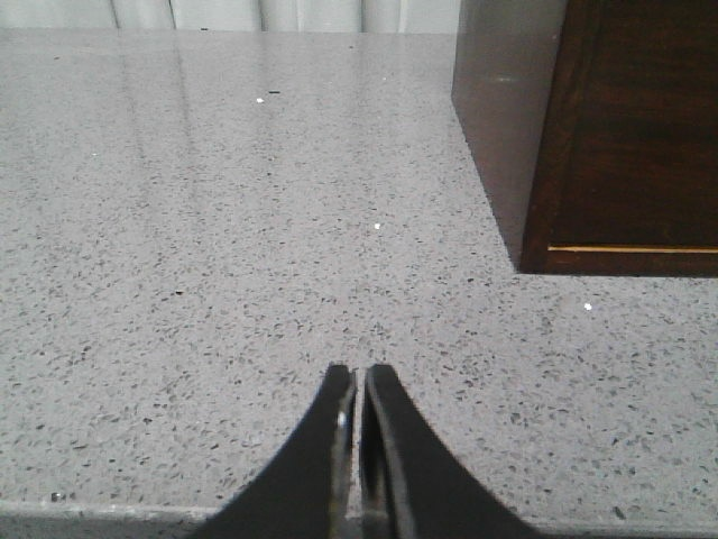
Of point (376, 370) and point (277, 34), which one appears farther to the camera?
point (277, 34)

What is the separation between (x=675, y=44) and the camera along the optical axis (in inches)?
7.69

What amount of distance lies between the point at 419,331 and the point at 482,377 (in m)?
0.032

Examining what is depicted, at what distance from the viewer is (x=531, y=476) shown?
16.2cm

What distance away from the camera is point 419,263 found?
10.09 inches

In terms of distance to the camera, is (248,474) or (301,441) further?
(248,474)

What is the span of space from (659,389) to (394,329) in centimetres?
9.4

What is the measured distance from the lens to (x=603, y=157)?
21.8 centimetres

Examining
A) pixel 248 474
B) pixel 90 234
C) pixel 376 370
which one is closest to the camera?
pixel 376 370

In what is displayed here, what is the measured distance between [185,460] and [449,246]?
0.153m

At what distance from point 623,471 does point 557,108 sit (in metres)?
0.127

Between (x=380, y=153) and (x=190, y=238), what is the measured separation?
0.146 meters

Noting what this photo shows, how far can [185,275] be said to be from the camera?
0.249 metres

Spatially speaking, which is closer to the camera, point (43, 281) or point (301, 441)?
point (301, 441)

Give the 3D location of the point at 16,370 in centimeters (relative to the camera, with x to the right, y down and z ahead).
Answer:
(-12.5, 4.5, 20.1)

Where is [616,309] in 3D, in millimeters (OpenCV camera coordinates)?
(105, 26, 226)

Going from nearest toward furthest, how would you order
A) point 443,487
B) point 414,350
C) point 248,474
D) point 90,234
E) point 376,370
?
1. point 443,487
2. point 376,370
3. point 248,474
4. point 414,350
5. point 90,234

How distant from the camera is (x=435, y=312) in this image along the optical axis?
225mm

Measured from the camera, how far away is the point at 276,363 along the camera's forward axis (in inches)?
7.94

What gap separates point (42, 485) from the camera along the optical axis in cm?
16.2

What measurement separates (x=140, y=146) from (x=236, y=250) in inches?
6.38

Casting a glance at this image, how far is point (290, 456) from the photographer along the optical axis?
0.074 m

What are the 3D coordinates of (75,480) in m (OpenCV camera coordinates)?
(-0.084, 0.069, 0.164)
